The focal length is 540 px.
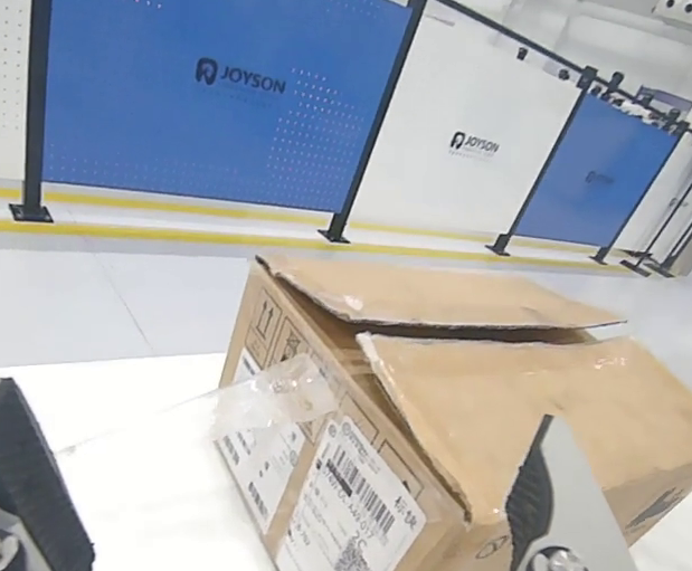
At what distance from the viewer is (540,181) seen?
369.5cm

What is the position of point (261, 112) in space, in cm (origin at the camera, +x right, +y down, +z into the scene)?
(-36.0, -71.7, 237.8)

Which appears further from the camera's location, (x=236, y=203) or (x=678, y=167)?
(x=678, y=167)

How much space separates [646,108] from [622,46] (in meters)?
3.35

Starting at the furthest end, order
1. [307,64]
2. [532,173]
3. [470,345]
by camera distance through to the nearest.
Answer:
1. [532,173]
2. [307,64]
3. [470,345]

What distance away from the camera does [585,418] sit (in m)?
0.33

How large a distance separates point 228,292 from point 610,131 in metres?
2.92

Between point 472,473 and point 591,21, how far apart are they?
751.3cm

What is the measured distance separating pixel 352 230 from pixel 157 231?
1.19 metres

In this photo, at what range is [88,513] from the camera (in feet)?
1.07

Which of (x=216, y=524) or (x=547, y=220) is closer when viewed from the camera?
(x=216, y=524)

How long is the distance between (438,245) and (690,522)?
294.5 cm

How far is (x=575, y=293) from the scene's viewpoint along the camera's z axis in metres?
3.69

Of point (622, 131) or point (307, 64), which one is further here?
point (622, 131)

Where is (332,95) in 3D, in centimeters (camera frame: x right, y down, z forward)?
(-6.7, -81.9, 253.8)

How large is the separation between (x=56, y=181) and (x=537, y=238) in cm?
329.5

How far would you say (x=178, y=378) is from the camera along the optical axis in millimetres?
494

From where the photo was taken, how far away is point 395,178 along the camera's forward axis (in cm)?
301.1

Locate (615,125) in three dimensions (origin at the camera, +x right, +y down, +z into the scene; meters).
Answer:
(1.680, -0.986, 3.770)

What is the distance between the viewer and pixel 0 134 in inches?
73.03

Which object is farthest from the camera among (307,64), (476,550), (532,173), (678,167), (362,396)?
(678,167)

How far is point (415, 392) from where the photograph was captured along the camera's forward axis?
0.27 metres

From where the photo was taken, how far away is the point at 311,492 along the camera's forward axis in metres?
0.31
